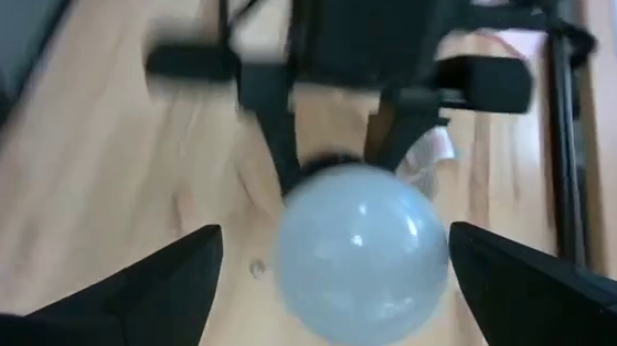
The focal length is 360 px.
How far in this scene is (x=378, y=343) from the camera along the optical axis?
0.387ft

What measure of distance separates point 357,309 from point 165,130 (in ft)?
1.435

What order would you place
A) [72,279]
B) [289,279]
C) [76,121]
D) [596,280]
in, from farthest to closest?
1. [76,121]
2. [72,279]
3. [289,279]
4. [596,280]

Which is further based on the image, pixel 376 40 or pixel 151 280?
pixel 376 40

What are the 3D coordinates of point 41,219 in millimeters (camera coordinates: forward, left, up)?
(421, 314, -55)

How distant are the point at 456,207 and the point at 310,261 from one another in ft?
1.447

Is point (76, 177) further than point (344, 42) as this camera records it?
Yes

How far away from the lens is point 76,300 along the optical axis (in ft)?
0.208

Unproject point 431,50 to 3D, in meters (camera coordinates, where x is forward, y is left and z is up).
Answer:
(0.138, -0.047, 0.047)

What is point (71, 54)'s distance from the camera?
503mm

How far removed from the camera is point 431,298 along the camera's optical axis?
0.113 m

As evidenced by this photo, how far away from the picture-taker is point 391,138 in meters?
0.213

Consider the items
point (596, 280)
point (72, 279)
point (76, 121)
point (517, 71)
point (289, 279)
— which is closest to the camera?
point (596, 280)

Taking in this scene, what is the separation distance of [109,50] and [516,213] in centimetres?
62.8

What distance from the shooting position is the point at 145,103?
0.493 meters

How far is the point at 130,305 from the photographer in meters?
0.062

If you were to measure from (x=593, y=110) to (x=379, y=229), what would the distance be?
0.684 meters

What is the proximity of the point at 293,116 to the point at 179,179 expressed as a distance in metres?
0.315

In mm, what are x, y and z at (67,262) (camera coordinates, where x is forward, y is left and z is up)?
(409, 275, -103)

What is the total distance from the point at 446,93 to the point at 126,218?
392 millimetres

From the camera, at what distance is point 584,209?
0.531 metres

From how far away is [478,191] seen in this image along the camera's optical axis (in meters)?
0.518

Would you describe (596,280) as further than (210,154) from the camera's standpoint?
No
